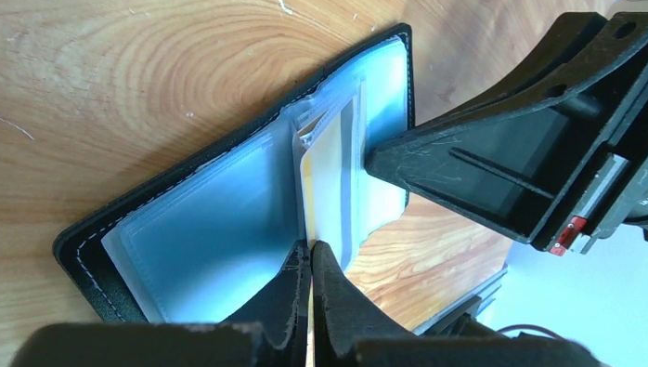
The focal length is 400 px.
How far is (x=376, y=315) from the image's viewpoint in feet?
0.27

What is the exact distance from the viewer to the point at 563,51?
17.9 centimetres

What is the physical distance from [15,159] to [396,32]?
0.479 feet

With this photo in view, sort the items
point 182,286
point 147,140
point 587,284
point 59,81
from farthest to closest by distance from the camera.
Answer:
point 587,284, point 182,286, point 147,140, point 59,81

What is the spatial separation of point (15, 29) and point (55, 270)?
0.183 feet

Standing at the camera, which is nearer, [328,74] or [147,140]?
[147,140]

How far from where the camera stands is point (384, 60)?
170mm

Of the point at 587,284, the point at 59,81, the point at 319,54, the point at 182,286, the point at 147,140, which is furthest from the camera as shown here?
the point at 587,284

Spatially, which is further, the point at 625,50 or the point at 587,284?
the point at 587,284

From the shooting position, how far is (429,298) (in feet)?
1.27

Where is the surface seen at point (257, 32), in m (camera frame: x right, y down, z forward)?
(-0.020, -0.045, 0.122)

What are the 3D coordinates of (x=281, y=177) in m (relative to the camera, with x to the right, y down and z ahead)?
(-0.015, -0.002, 0.145)

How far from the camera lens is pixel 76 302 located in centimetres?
10.3

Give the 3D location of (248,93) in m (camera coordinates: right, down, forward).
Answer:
(-0.024, -0.028, 0.127)

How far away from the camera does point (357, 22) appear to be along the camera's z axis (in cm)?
15.8

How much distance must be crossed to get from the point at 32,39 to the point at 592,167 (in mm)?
190

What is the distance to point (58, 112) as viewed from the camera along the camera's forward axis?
8.6cm

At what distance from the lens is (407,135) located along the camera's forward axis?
177mm

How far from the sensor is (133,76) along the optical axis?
97 millimetres

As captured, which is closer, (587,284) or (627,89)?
(627,89)

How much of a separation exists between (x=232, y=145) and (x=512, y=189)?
0.13 meters

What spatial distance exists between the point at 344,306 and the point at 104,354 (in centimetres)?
6.1

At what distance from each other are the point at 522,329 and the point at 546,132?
2.208 feet
